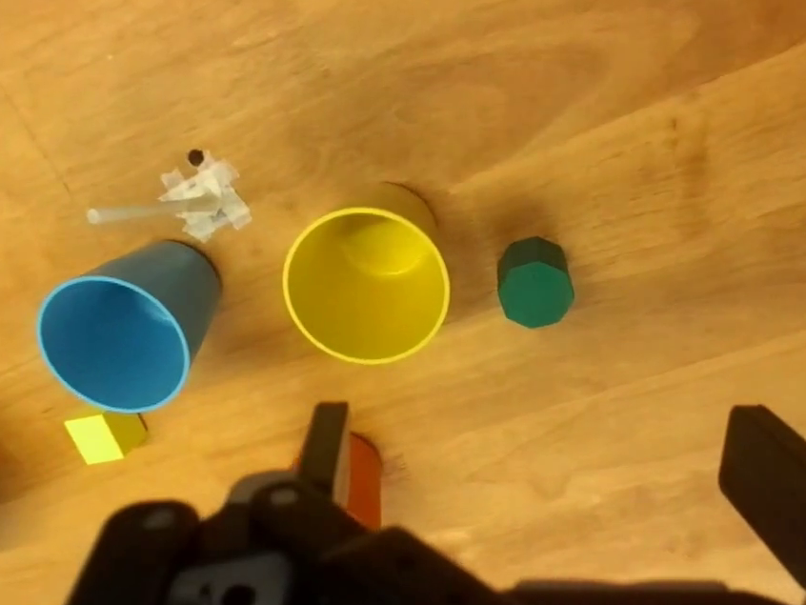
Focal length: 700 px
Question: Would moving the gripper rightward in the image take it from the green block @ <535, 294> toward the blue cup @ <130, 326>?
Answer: No.

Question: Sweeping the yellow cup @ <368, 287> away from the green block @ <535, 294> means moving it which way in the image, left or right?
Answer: Left.

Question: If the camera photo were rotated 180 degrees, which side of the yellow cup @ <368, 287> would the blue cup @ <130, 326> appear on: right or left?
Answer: Right.

